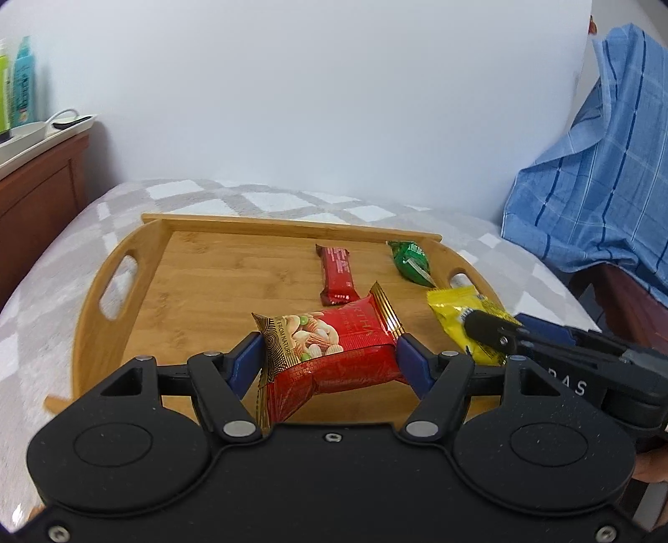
> Estimate the distance between the camera and the surface at 198,150. Measure in cm.
51.7 cm
> I want to know how far the surface at 341,414 is from the camera. Measure in cm.
18.9 cm
> Kindly provide the distance between the surface at 249,260 and the surface at 256,226. Measure in cm.
5.3 cm
> Please determine whether the surface at 249,260 is closer to the camera than the surface at 300,53.
Yes
> By how much does the camera's distance to the surface at 560,298 exceed its distance to the surface at 256,226? Measure in cm.
6.3 cm
